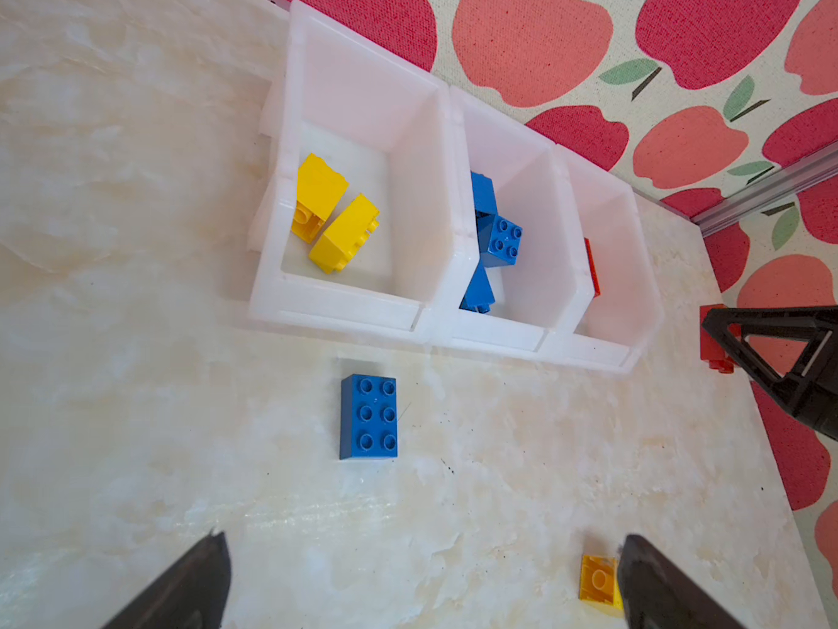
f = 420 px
To reach the yellow bin @ x=344, y=317, which vertical direction in the picture must the blue oblong brick @ x=367, y=417 travel? -> up
What horizontal direction, left or right, takes the blue oblong brick @ x=367, y=417 to the blue bin @ x=501, y=336 in this picture? -> right
Where is the yellow bin @ x=344, y=317 relative to the blue bin @ x=501, y=336 in the image, left or right? -> left
Quick check: if the gripper pushes 9 centimeters straight ahead, do the fingertips go beyond the blue oblong brick @ x=367, y=417? Write 1 for yes and 0 for no. -> 0
